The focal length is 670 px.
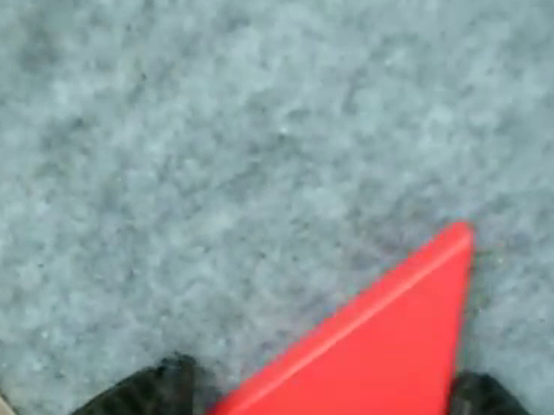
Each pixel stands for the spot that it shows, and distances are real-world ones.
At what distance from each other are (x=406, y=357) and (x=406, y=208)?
0.89 inches

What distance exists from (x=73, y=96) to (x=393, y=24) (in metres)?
0.048

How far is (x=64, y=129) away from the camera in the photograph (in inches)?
4.11

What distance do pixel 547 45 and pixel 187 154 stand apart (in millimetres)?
54

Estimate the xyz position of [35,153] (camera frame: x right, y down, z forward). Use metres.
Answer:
(-0.038, -0.009, 0.105)

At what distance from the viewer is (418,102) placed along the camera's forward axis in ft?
0.331

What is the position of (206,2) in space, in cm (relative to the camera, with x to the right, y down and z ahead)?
(-1.0, -2.9, 9.9)

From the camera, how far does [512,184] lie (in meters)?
0.104

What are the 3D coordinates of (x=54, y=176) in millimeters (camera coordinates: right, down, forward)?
(-36, -5, 106)

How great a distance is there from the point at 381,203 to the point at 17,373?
0.230ft

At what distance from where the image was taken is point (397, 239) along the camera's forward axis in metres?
0.106

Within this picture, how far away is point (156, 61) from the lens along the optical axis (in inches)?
3.98

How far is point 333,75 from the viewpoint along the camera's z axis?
10.0 centimetres

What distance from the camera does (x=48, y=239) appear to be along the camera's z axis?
10.9cm

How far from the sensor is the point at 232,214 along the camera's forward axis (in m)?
0.106

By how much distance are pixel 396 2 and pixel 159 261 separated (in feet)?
0.175

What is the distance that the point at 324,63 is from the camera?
0.100 metres

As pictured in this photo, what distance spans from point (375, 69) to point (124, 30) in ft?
0.122
